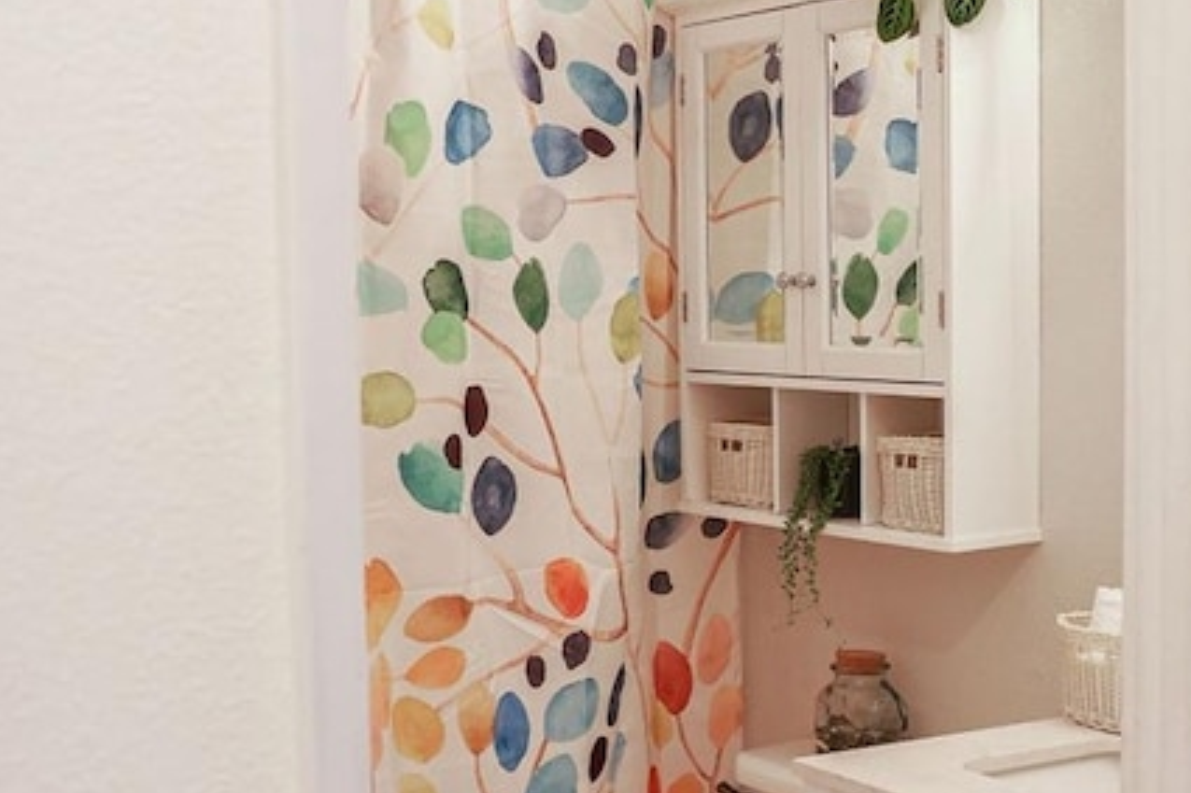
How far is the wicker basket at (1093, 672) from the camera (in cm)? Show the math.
Endpoints: (1086, 610), (1092, 731)
Actual size ~ 14.6 cm
Size in the image = sqrt((1092 - 1086)**2 + (731 - 610)**2) = 121 px
Focal length ~ 1990 px
Depth = focal length * actual size / size in the image = 1990 * 14.6 / 121 = 240.1 cm
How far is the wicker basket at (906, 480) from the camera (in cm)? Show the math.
Endpoints: (911, 436), (911, 535)
Actual size ~ 13.1 cm
Size in the image = 535 - 436 = 99 px
Depth = focal length * actual size / size in the image = 1990 * 13.1 / 99 = 263.3 cm
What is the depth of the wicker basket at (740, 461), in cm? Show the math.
Endpoints: (742, 423), (742, 510)
Actual size ~ 13.0 cm
Size in the image = 510 - 423 = 87 px
Depth = focal length * actual size / size in the image = 1990 * 13.0 / 87 = 297.4 cm
